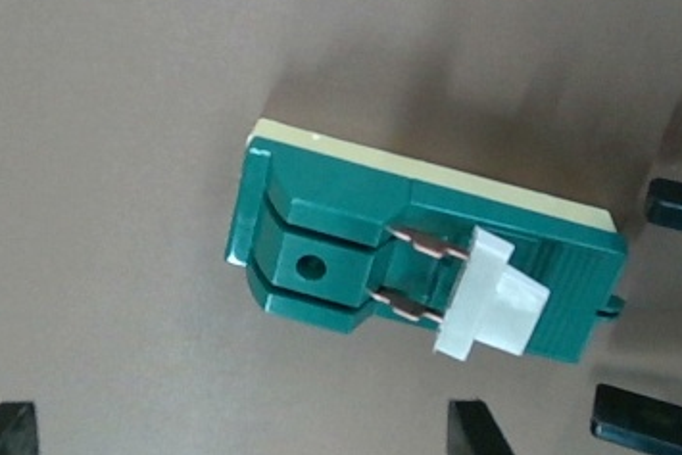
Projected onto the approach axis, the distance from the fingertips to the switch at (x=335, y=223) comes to 2 in.
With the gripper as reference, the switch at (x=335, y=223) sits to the right.
